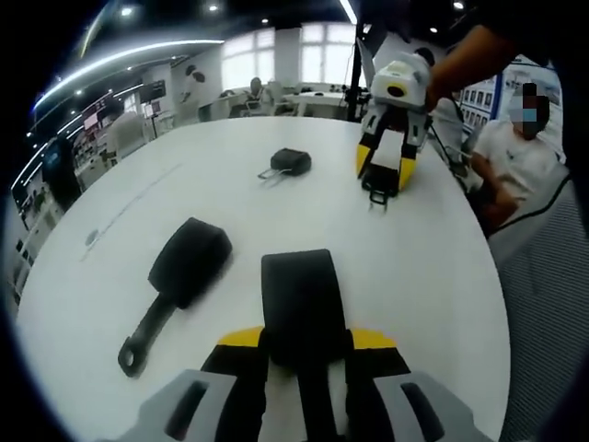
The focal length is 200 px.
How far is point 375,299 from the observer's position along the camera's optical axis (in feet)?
0.46

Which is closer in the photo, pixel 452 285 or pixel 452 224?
pixel 452 285

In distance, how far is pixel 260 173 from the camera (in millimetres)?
288

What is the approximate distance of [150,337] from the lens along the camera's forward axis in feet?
0.35

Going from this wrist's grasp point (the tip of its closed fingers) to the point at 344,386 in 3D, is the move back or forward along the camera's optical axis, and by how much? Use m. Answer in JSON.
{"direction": "back", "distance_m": 0.020}

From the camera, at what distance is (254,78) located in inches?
108.74

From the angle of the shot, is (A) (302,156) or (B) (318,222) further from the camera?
(A) (302,156)

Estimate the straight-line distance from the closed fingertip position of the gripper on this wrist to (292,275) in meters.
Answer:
0.04

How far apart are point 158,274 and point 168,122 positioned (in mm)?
3915

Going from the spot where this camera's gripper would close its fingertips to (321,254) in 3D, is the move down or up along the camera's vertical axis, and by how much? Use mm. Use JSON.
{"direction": "up", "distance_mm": 48}

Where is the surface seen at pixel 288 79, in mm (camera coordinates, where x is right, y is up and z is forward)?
(-298, 3188, 2965)

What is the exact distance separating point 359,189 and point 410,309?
0.569 ft

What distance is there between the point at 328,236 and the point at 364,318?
0.09 meters

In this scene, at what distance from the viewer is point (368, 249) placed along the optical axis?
178mm

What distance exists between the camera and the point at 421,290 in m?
0.14

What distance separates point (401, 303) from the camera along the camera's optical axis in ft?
0.45

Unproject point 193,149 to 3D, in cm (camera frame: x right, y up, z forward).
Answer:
(-29.1, 23.5, 42.1)

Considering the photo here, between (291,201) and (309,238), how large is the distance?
6.6 centimetres

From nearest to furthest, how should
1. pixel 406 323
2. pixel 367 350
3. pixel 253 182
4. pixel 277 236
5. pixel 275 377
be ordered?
1. pixel 367 350
2. pixel 275 377
3. pixel 406 323
4. pixel 277 236
5. pixel 253 182

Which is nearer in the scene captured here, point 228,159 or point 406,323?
point 406,323

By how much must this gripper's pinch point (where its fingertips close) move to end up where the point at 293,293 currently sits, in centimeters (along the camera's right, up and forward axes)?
(-0.9, 2.7, -0.7)

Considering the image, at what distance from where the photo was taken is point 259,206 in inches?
8.84

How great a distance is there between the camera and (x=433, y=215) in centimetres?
21.5

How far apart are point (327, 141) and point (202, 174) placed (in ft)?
0.92

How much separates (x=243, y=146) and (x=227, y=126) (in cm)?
31.8

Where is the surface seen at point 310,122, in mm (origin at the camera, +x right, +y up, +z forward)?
(24, 375, 557)

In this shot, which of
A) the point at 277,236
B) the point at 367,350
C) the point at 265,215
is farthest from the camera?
the point at 265,215
